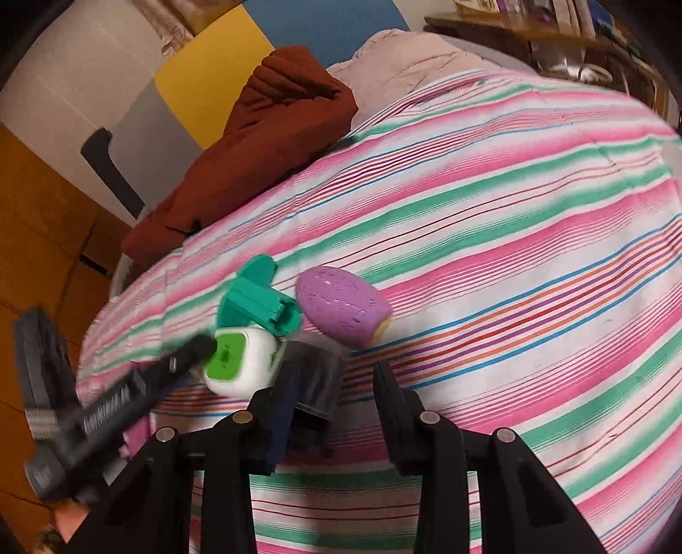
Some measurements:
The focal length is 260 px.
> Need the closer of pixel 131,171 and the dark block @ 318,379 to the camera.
the dark block @ 318,379
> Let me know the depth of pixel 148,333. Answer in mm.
313 mm
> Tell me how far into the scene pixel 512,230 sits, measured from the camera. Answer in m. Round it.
0.15 m
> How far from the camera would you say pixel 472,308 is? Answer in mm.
143 mm
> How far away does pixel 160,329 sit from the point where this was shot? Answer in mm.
298 mm
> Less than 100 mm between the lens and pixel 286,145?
no
